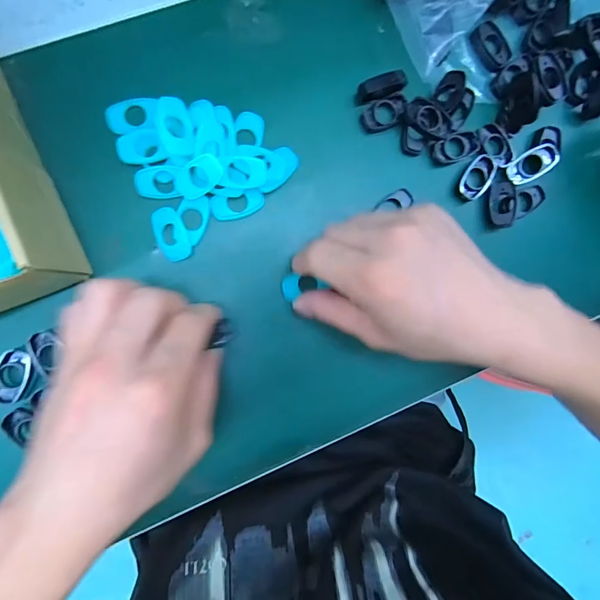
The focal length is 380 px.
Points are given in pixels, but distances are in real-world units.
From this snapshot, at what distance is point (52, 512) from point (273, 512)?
17.5cm

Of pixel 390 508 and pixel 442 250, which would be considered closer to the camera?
pixel 442 250

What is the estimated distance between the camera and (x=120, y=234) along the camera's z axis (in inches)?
9.19

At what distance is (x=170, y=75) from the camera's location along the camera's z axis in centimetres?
24.2

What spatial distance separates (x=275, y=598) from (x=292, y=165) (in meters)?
0.280

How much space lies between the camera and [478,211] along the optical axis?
0.265 m

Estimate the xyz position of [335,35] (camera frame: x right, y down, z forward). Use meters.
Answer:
(0.023, -0.173, 0.248)

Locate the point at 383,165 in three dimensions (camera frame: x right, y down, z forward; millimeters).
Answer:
(56, -90, 254)

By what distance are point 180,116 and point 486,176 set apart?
20.2 cm

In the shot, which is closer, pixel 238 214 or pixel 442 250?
pixel 442 250

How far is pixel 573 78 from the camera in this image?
269mm

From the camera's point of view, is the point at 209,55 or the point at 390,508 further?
the point at 390,508

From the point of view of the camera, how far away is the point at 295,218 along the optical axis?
0.857ft

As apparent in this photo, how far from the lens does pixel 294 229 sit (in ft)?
0.864

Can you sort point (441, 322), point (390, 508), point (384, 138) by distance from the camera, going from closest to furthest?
point (441, 322)
point (384, 138)
point (390, 508)

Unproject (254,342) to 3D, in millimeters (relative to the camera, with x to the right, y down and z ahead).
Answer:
(-33, 31, 275)

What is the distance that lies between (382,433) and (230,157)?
29.5cm

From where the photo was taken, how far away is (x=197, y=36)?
241mm

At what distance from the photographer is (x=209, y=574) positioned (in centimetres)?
25.9

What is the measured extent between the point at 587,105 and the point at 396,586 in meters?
0.348

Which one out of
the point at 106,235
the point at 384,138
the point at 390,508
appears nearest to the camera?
the point at 106,235

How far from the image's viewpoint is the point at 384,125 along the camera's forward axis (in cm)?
25.2

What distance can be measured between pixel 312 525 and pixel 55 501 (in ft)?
0.633
